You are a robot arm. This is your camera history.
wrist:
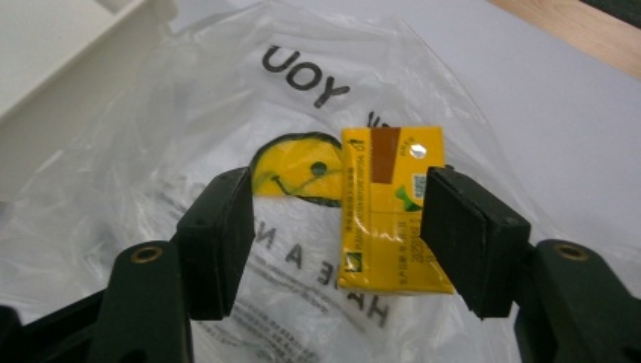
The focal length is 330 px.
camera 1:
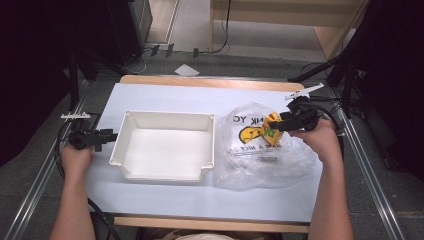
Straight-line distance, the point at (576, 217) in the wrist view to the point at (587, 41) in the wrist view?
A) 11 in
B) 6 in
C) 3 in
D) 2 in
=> B
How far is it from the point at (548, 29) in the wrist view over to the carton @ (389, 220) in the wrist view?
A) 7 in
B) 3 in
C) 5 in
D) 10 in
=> D
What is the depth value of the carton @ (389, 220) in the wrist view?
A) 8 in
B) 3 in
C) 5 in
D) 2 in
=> C
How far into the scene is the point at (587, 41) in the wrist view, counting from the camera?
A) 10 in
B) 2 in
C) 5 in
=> A
